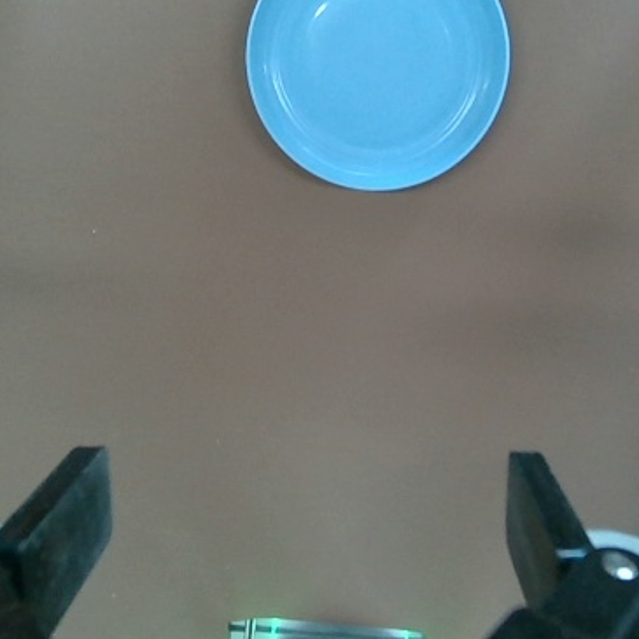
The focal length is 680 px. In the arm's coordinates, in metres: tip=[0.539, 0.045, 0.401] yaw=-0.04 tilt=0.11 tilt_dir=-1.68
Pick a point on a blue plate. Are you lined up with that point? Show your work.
Blue plate: pixel (377, 39)
Going straight down, the gripper lands at: (344, 187)
Gap right in the image ≈ 0.026 m
Gap up in the image ≈ 0.114 m
Image right, in the arm's axes = (cos(yaw), sin(yaw)) = (cos(-0.04), sin(-0.04)) = (0.999, -0.040)
Image up, in the arm's axes = (-sin(yaw), cos(yaw)) = (0.040, 0.999)
Move = gap right × image right + gap up × image up = 0.026 × (0.999, -0.040) + 0.114 × (0.040, 0.999) = (0.031, 0.113) m
New position = tip + move = (0.539, 0.045) + (0.031, 0.113) = (0.570, 0.158) m
Distance to move = √(0.031² + 0.113²) = 0.117 m
Lined up (within 0.02 m)? 0.117 ≥ 0.02, so no
